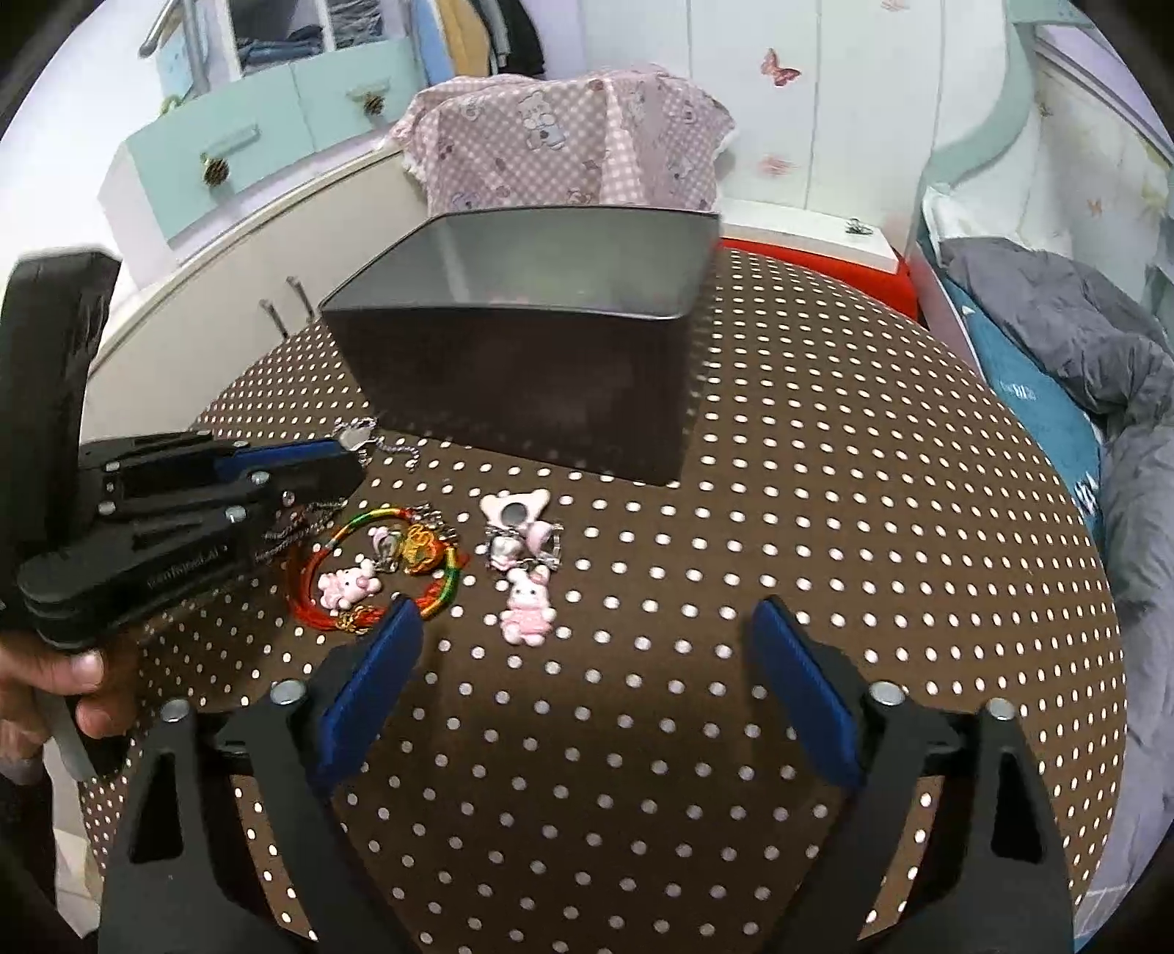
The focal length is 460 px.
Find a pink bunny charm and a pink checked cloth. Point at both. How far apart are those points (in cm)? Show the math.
Pink bunny charm: at (527, 621), depth ≈ 12.7 cm
Pink checked cloth: at (621, 137), depth ≈ 63.1 cm
Gap across the image ≈ 64.6 cm
Depth gap = 63.1 - 12.7 = 50.4 cm
Straight-line distance = √(gap across the image² + depth gap²) = √(64.6² + 50.4²) = 81.9 cm
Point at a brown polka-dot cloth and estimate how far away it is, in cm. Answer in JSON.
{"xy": [609, 787], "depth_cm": 9.9}
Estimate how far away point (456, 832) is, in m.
0.09
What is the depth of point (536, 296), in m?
0.12
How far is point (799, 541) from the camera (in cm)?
13.8
